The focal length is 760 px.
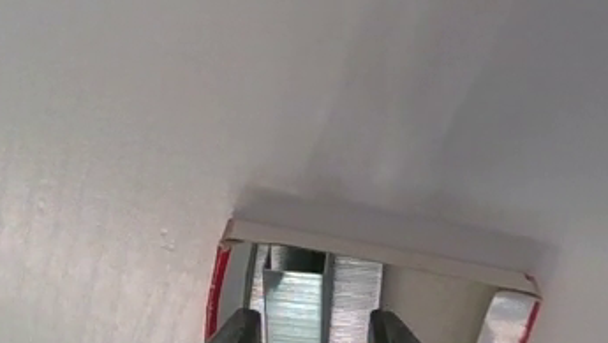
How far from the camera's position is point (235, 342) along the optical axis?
117 mm

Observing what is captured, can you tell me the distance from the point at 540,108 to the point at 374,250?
0.045m

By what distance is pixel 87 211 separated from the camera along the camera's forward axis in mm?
170

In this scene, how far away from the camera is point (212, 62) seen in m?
0.153

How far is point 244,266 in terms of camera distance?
0.165 meters

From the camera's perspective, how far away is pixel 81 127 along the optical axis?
0.162m

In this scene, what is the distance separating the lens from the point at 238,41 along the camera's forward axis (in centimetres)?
15.1

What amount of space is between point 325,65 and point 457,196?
3.9 centimetres

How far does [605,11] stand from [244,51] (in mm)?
69

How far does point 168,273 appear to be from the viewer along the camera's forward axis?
0.570ft

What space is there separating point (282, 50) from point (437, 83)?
0.031 metres

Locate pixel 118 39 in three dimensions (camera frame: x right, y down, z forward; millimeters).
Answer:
(-37, -26, 154)

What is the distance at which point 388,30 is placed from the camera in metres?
0.147

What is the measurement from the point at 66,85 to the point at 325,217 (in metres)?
0.060

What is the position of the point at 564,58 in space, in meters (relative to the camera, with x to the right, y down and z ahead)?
(0.050, -0.021, 0.146)

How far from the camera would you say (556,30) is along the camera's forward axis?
14.4cm

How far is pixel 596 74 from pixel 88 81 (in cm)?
10.1

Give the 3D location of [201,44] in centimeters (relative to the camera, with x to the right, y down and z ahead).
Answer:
(-2.0, -2.5, 15.3)
